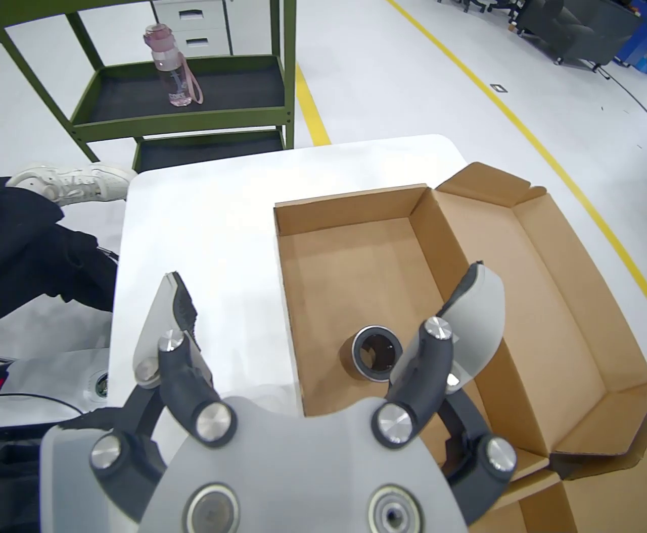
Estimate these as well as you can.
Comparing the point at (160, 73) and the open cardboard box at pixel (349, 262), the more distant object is the point at (160, 73).
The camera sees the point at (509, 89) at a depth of 169.3 centimetres.
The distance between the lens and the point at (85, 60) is 156.7 centimetres.
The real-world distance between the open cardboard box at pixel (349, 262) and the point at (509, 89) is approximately 233.9 centimetres.
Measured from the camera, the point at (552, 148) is 141.3 centimetres away.
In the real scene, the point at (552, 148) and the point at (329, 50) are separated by 167.9 centimetres, point to point.
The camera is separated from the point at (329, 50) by 174.4 centimetres.
